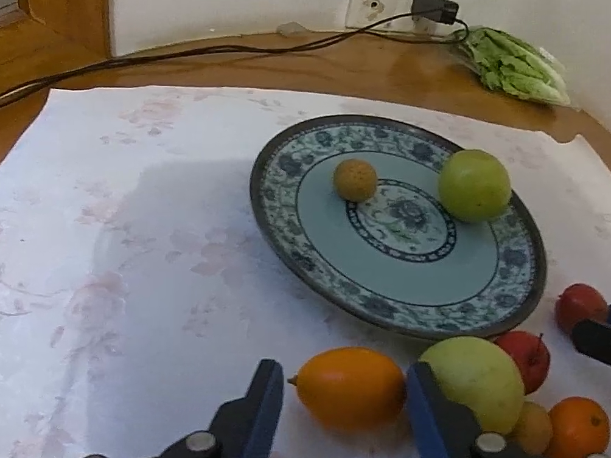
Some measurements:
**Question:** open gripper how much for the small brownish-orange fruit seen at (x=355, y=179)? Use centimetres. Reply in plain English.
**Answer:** The breadth of the small brownish-orange fruit seen at (x=355, y=179) is about 2.4cm.

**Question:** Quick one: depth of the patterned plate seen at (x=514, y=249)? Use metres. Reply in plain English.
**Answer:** The patterned plate seen at (x=514, y=249) sits 0.211m from the camera.

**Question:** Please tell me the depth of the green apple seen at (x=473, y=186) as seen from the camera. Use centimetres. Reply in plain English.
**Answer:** The green apple seen at (x=473, y=186) sits 19.5cm from the camera.

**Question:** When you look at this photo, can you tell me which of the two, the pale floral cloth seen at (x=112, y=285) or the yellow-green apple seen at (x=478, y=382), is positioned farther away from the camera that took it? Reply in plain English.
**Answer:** Out of the pale floral cloth seen at (x=112, y=285) and the yellow-green apple seen at (x=478, y=382), the one further from the camera is the pale floral cloth.

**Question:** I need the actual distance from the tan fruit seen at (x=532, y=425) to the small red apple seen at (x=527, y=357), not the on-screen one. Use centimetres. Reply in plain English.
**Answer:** The direct distance between the tan fruit seen at (x=532, y=425) and the small red apple seen at (x=527, y=357) works out to 2.9cm.

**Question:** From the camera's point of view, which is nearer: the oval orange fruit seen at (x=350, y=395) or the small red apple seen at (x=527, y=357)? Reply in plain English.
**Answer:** Of the two, the oval orange fruit seen at (x=350, y=395) and the small red apple seen at (x=527, y=357), the one nearest the camera is the oval orange fruit.

